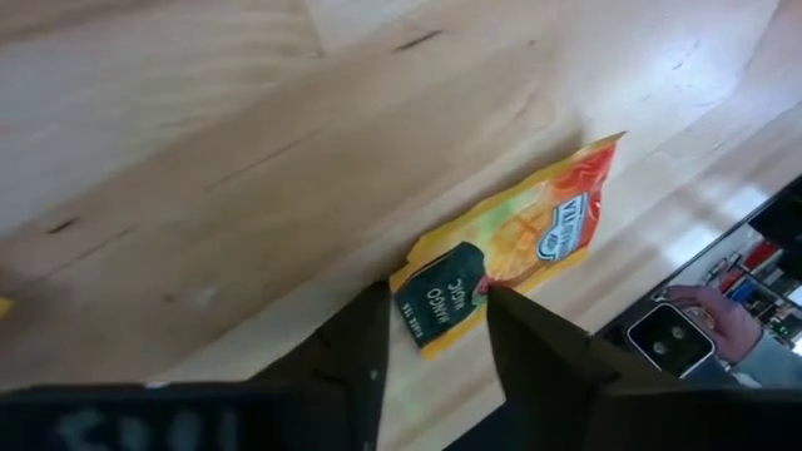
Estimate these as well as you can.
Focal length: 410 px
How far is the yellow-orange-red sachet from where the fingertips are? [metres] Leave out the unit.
0.027

